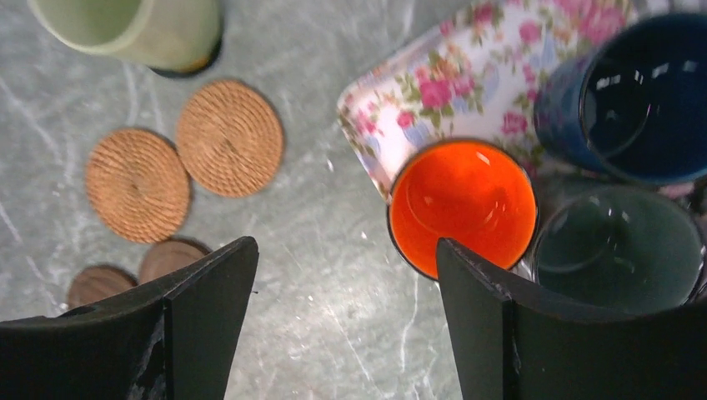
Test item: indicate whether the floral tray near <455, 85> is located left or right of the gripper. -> right
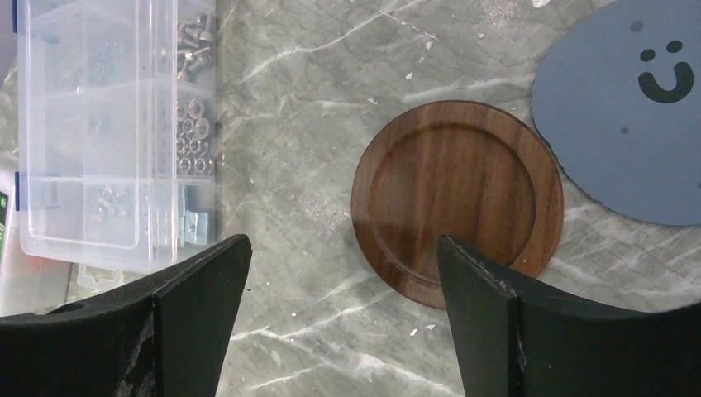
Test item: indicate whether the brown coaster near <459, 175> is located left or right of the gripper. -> right
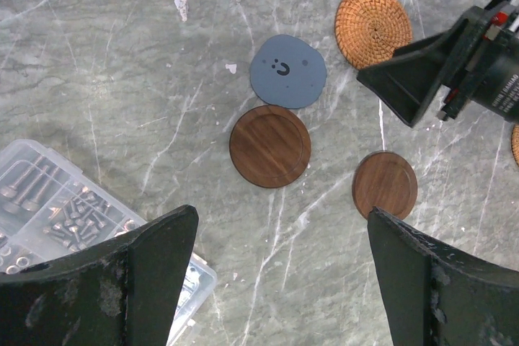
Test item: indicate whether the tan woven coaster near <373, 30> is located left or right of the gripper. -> right
